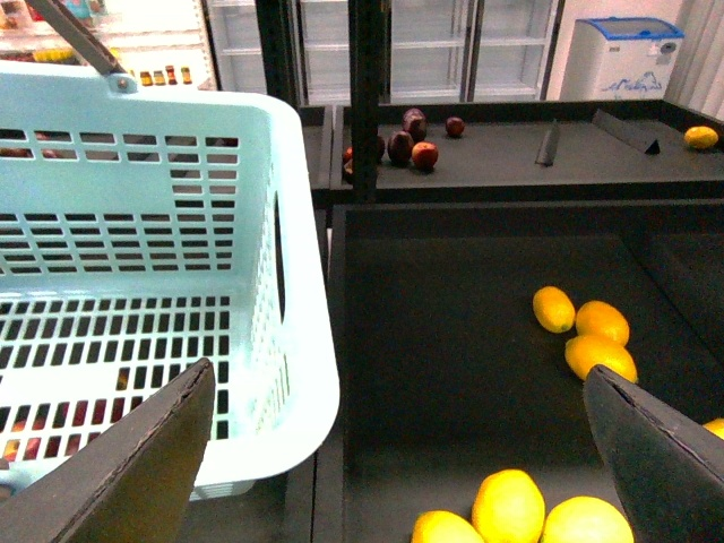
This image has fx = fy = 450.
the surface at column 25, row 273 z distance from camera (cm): 41
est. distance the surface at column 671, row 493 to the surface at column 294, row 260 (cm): 20
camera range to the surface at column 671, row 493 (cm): 8
